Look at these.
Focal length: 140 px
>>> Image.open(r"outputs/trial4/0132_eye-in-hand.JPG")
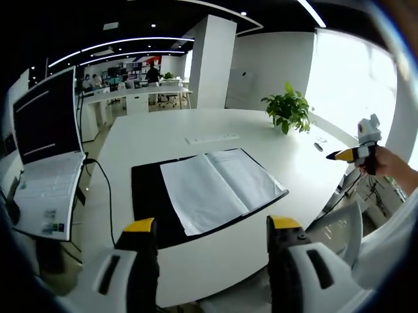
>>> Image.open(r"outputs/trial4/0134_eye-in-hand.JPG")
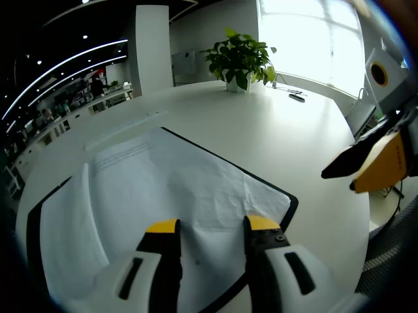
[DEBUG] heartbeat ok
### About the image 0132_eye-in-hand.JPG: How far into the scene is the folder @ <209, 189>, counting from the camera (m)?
0.408 meters

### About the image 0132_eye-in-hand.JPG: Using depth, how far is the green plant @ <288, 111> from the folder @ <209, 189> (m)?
0.792 meters

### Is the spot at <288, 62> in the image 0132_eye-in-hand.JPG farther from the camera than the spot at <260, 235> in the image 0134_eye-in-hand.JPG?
yes

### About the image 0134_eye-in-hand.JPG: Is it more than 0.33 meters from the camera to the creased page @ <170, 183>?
no

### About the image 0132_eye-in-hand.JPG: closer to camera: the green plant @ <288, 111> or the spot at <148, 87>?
the green plant @ <288, 111>

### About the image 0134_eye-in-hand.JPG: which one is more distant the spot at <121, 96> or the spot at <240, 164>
the spot at <121, 96>

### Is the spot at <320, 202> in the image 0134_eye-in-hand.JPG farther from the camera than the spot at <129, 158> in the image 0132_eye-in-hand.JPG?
no

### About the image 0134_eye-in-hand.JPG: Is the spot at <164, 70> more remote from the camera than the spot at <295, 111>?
yes

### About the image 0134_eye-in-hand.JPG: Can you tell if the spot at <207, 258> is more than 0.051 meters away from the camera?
yes

